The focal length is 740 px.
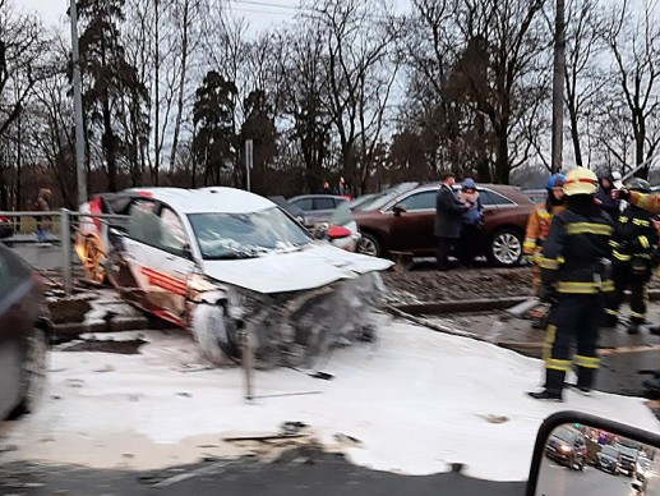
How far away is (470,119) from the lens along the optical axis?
33339 mm

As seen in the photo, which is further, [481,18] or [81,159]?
[481,18]

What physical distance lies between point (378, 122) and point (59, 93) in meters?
18.2

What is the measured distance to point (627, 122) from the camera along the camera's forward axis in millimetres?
45793

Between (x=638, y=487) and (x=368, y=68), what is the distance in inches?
1616

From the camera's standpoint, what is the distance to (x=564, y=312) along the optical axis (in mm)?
5809

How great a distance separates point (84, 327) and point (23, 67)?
25490mm

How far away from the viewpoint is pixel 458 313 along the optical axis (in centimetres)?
976

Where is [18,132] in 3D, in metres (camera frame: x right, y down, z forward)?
(-16.93, -6.28, 39.30)

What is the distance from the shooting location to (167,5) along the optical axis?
33990mm

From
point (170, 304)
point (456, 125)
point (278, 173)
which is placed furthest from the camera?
point (278, 173)

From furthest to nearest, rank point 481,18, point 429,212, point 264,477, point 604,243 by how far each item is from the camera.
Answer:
point 481,18 → point 429,212 → point 604,243 → point 264,477

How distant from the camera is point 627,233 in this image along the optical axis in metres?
8.37

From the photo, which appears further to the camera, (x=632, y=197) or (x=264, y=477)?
(x=632, y=197)

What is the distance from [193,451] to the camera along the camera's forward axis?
460 cm

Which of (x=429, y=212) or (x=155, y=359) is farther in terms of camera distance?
(x=429, y=212)

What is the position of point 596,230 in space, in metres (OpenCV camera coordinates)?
(2.05, -0.13, 5.78)

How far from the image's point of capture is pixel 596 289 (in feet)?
19.0

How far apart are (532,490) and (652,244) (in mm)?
7016

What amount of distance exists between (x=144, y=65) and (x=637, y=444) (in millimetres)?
35178

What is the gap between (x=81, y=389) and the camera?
5.78 meters

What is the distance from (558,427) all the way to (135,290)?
6253 millimetres

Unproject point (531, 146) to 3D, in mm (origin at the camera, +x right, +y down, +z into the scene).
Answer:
(10155, -5120, 37685)
